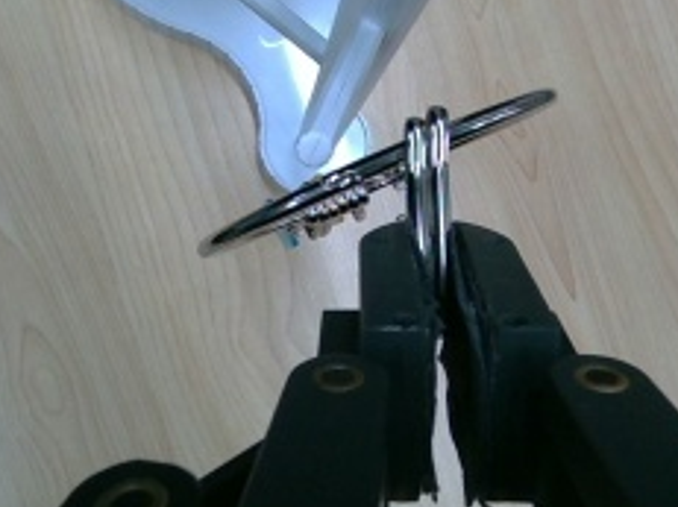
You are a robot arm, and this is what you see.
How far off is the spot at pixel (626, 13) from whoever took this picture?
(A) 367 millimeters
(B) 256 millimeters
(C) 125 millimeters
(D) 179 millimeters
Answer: (A) 367 millimeters
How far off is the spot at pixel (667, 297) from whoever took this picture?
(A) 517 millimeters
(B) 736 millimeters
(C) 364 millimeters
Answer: (C) 364 millimeters
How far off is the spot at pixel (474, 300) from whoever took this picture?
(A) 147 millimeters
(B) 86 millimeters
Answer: (B) 86 millimeters
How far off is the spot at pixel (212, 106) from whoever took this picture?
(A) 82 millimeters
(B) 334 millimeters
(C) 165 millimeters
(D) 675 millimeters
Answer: (B) 334 millimeters
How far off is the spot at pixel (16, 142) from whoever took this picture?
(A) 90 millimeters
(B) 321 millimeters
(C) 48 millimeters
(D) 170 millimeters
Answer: (B) 321 millimeters
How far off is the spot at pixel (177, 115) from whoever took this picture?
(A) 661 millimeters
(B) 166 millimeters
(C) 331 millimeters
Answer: (C) 331 millimeters
